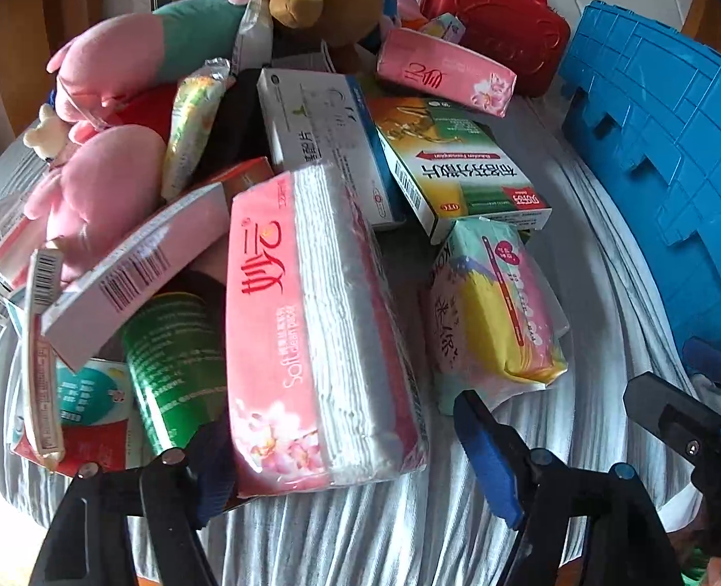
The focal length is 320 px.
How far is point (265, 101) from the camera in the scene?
0.158m

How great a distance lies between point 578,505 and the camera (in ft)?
0.170

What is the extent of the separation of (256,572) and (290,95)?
0.264 m

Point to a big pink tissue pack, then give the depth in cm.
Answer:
[319, 332], 8.6 cm

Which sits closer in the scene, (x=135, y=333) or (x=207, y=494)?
(x=207, y=494)

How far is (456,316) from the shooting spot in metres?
0.141

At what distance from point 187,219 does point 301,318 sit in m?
0.076

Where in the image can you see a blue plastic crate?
[665, 146]

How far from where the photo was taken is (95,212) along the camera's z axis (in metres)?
0.111

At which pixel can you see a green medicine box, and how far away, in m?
(459, 161), 0.174 m

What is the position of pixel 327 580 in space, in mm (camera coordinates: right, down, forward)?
(-15, 141, 108)

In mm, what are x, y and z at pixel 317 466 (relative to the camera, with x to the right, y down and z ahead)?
(-11, 44, 72)

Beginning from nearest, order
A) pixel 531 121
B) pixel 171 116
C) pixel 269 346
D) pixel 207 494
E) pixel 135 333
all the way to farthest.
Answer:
1. pixel 207 494
2. pixel 269 346
3. pixel 135 333
4. pixel 171 116
5. pixel 531 121

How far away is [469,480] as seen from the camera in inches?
5.68

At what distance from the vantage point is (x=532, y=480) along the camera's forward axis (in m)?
0.061

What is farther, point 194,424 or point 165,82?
point 165,82

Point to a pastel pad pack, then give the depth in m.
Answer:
(497, 311), 0.122 m

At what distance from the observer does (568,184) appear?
32.0cm

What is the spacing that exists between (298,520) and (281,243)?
128 mm

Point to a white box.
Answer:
(324, 135)

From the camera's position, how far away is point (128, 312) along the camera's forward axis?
4.05 inches

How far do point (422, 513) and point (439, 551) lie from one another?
0.026 m
